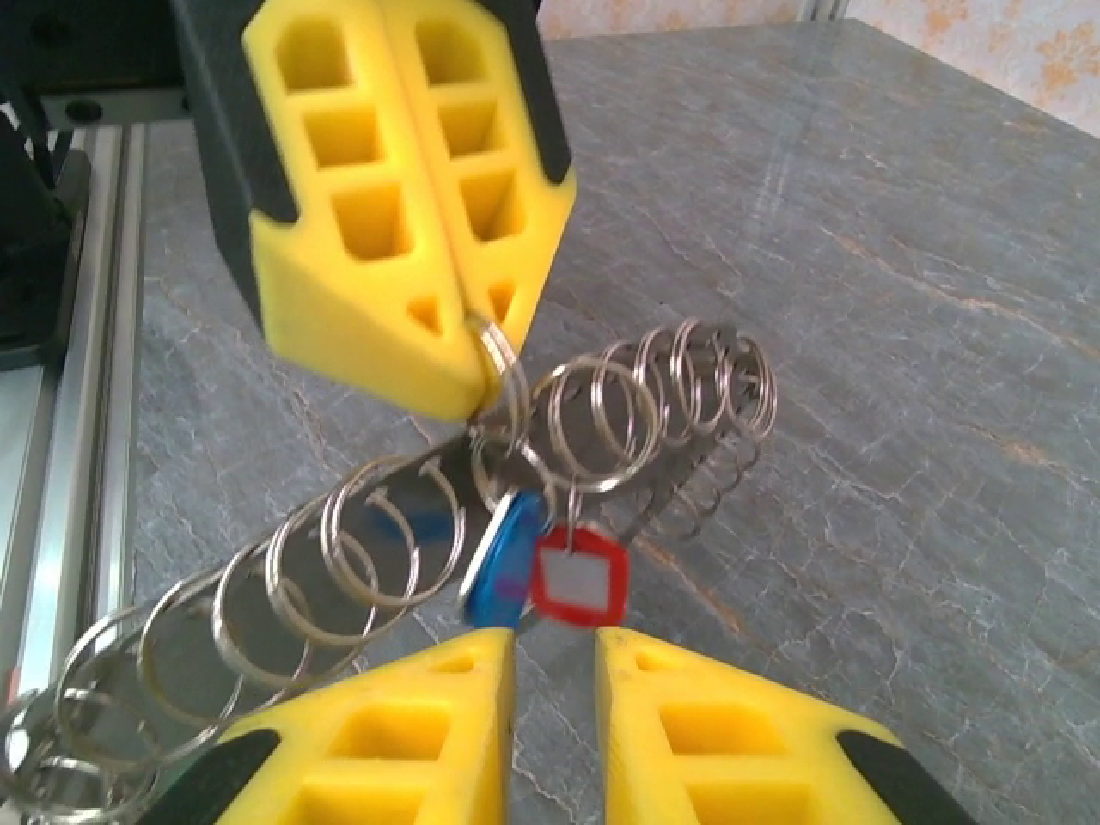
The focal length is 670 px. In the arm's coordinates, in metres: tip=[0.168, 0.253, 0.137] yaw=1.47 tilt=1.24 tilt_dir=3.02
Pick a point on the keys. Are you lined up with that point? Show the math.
Keys: at (502, 564)
Where the gripper would land if it went straight down: below the picture
Offset right in the picture ~ -0.009 m
Offset up in the picture ~ 0.018 m
Picture right, in the arm's axes = (cos(yaw), sin(yaw)) = (cos(1.47), sin(1.47)) = (0.101, 0.995)
Picture up, in the arm's axes = (-sin(yaw), cos(yaw)) = (-0.995, 0.101)
Move = offset right * picture right + offset up * picture up = -0.009 * (0.101, 0.995) + 0.018 * (-0.995, 0.101) = (-0.019, -0.007) m
New position = tip + move = (0.168, 0.253) + (-0.019, -0.007) = (0.149, 0.246) m
Distance to move = sqrt((-0.019)**2 + (-0.007)**2) = 0.02025 m
Lined up (within 0.02 m)? 0.02025 >= 0.02, so no
